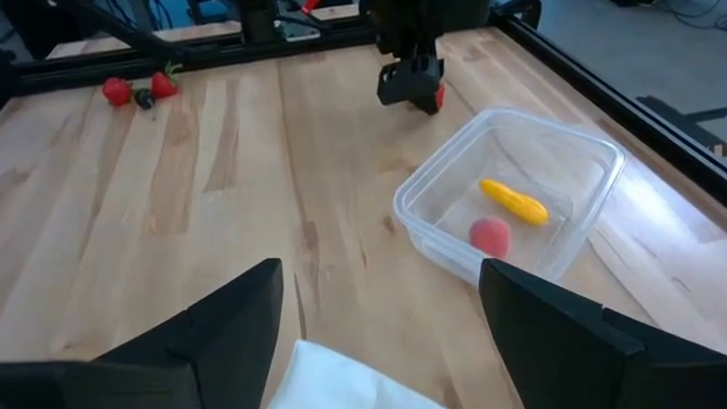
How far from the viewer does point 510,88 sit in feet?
1.606

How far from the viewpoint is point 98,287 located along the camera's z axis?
11.93 inches

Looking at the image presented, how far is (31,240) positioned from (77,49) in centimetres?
46.8

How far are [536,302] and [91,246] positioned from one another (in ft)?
1.217

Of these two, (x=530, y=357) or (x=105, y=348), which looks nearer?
(x=530, y=357)

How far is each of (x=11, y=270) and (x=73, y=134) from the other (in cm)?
21.1

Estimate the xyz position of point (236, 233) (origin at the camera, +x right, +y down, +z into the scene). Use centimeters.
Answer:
(-10.9, 2.5, 33.8)

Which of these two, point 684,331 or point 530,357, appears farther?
point 684,331

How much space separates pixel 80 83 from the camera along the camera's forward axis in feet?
1.799

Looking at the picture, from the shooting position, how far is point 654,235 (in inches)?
12.42

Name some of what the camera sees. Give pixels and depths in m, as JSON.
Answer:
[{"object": "cloth", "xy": [340, 392], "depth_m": 0.212}]

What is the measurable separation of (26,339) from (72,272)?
0.191ft

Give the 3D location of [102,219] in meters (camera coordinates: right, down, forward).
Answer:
(-0.241, 0.014, 0.358)

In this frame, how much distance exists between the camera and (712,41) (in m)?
2.441

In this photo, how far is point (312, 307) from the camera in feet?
0.932

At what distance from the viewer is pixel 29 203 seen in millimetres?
378

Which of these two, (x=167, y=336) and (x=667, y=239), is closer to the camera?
(x=167, y=336)

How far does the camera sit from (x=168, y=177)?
1.305 feet
